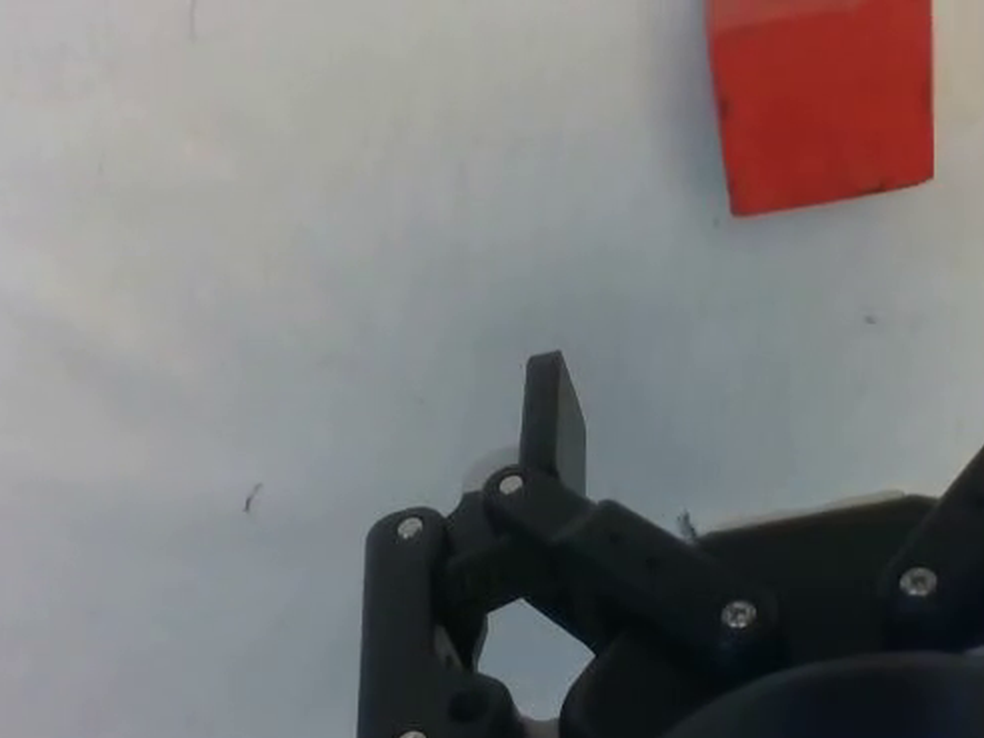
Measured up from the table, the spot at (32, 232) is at 0cm.
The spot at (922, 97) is 5cm above the table.
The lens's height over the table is 32cm.
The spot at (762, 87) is 5cm above the table.
